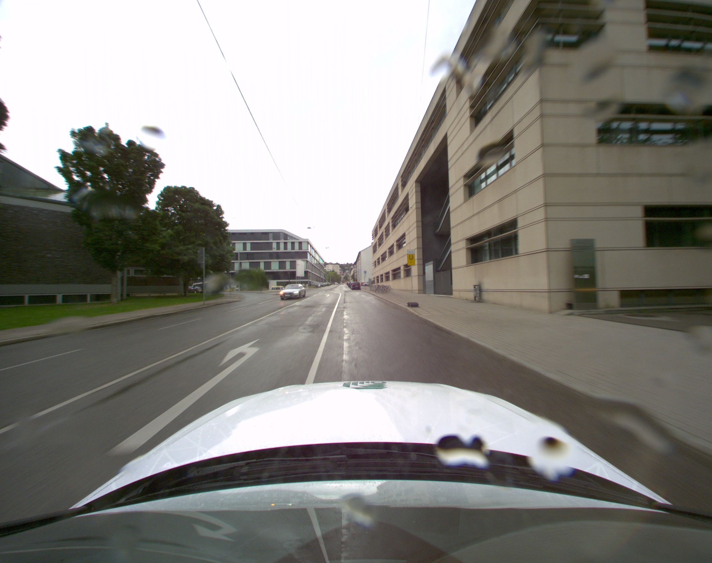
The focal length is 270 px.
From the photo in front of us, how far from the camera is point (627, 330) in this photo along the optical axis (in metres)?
7.21

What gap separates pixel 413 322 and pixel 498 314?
12.1 ft

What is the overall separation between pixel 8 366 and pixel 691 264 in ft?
72.3

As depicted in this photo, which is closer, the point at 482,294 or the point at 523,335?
the point at 523,335

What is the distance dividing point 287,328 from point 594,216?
41.8 feet

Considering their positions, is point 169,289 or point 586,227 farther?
point 169,289

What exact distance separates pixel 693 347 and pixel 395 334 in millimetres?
6096

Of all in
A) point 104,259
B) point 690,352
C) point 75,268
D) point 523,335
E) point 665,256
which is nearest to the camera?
point 690,352

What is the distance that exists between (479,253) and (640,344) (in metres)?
11.9

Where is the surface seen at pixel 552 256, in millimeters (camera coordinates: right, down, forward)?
(7662, -932, 10634)

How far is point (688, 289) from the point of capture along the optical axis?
11.0 m

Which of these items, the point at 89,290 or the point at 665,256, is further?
the point at 89,290

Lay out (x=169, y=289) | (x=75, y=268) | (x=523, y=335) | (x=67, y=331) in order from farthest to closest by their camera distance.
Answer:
(x=169, y=289), (x=75, y=268), (x=67, y=331), (x=523, y=335)

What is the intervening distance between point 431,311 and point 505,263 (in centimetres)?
475

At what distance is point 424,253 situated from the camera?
31842 mm

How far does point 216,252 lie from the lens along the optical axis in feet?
100

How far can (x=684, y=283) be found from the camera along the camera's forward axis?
10.9m

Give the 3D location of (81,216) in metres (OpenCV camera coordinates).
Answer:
(-20.89, -4.69, 19.94)

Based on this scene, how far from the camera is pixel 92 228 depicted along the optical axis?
20.5 metres

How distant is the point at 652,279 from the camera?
10.8 meters

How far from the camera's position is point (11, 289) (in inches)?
810

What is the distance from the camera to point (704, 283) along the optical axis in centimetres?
1093

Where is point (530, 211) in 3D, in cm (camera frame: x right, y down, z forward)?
(733, -292, 1156)
